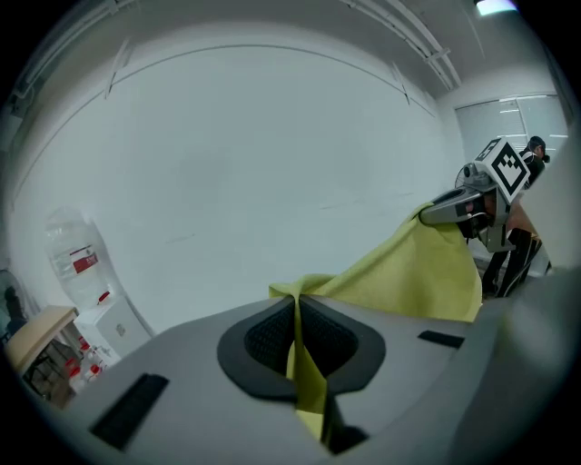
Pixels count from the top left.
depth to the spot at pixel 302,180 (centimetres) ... 65
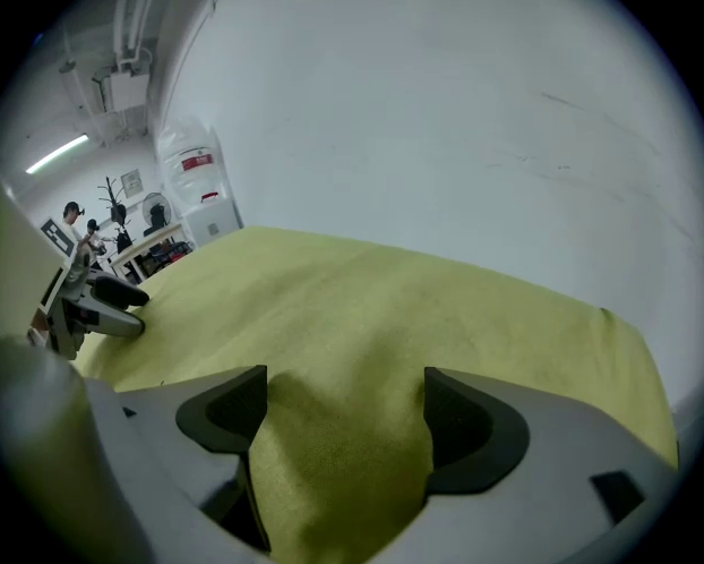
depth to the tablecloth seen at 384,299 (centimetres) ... 16
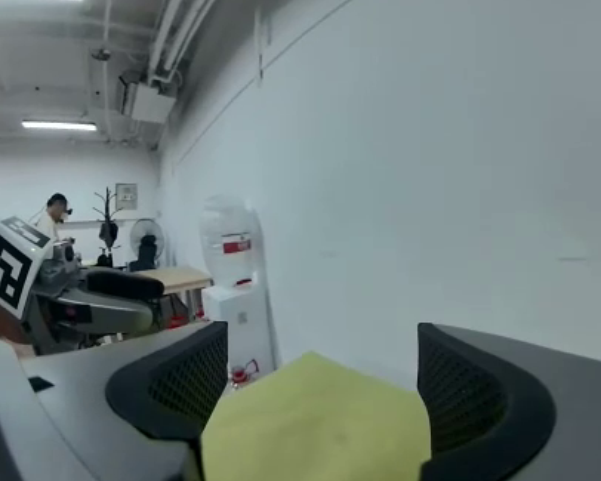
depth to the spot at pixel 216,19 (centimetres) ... 160
